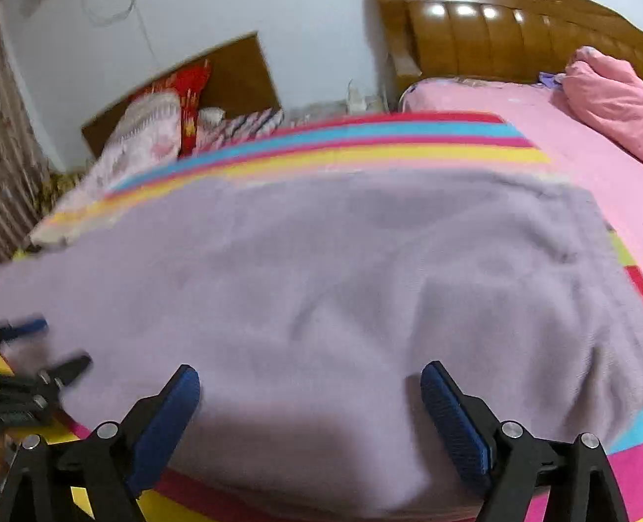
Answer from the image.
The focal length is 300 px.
### What distance separates the surface at column 147, row 427 from the camera? Use cm. Number only.
6.5

### Which sits further from the lens, the surface at column 264, row 28 or the surface at column 192, row 504?
surface at column 264, row 28

### The surface at column 287, row 150 — depth? Use cm. Number only.
40.5

### How far does the surface at column 417, row 83 lie from the point of view of this shot? Use cm. Number only.
107.5

